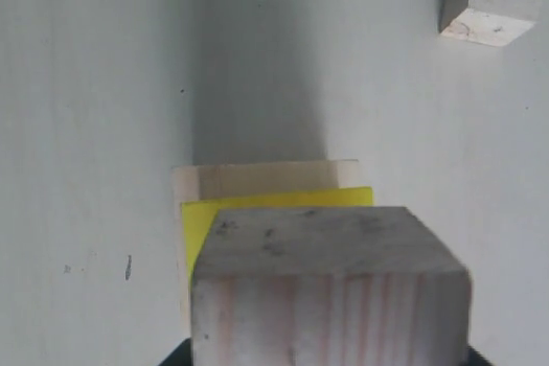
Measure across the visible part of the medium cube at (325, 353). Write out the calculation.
True span ≈ 4.6 cm
Edge pixels: (191, 353), (467, 353)
Span in pixels = 467 − 191 = 276 px
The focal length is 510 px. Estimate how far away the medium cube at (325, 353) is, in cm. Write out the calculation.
Distance from the camera = focal length × true span / span in pixels = 510 × 4.6 / 276 = 8.5 cm
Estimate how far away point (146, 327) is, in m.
0.295
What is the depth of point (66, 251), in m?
0.290
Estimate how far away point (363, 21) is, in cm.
30.4
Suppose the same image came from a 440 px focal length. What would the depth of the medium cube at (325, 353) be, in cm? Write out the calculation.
Distance from the camera = focal length × true span / span in pixels = 440 × 4.6 / 276 = 7.3 cm
